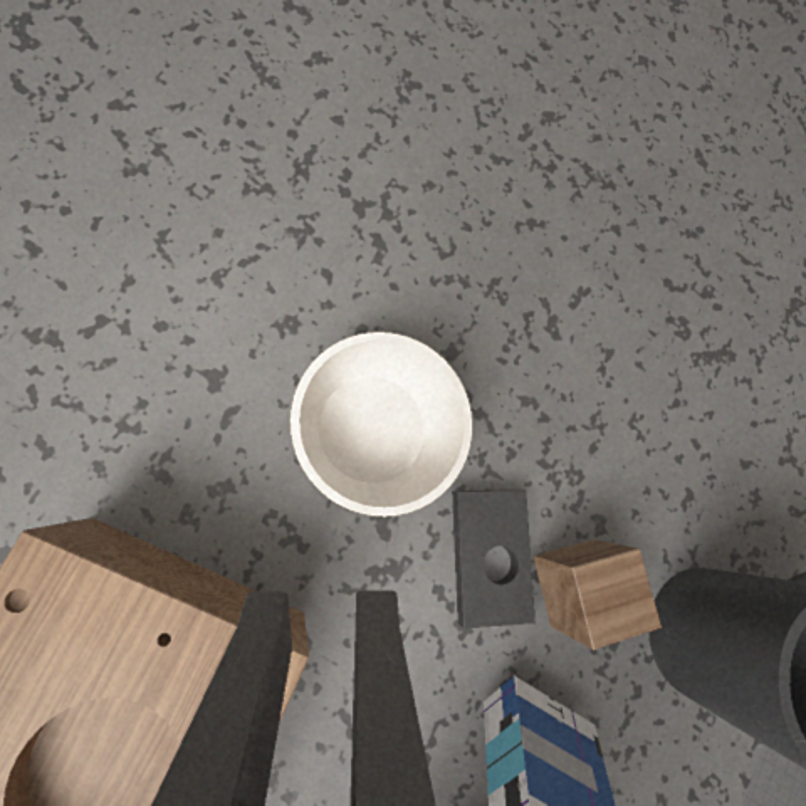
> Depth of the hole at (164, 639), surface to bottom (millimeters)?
6
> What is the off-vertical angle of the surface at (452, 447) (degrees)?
12
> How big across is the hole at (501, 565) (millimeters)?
18
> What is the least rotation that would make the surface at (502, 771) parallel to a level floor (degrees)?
90
